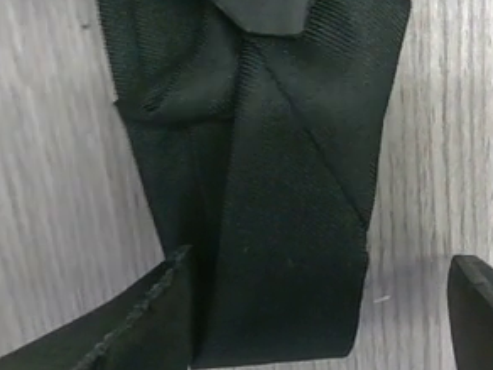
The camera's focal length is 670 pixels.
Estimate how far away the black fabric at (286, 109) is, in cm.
13.8
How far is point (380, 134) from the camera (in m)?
0.14
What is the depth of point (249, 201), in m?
0.13
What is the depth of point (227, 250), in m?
0.13
